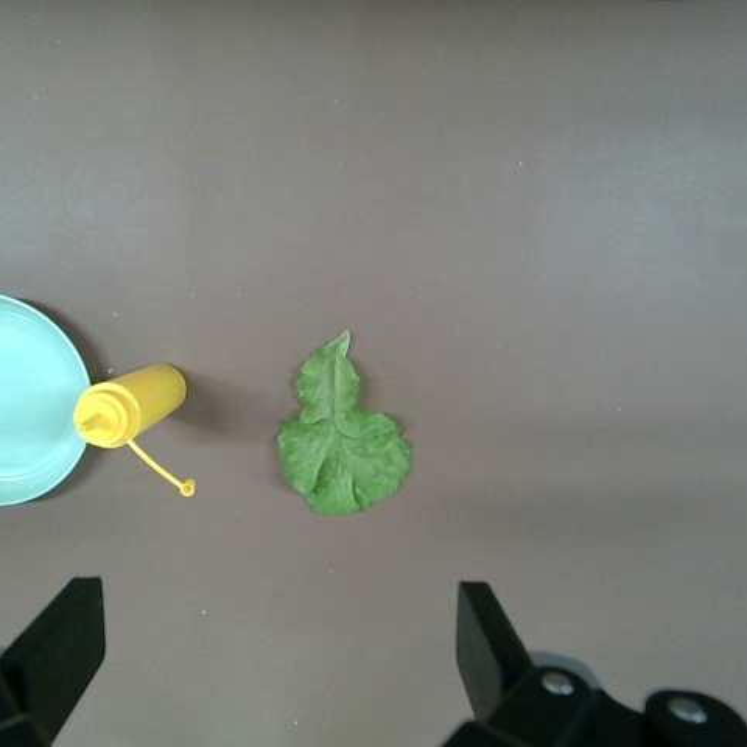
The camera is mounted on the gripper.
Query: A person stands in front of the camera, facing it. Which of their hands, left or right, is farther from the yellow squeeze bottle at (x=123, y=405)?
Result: left
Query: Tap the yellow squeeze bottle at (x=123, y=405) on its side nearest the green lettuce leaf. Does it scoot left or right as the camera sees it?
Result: left
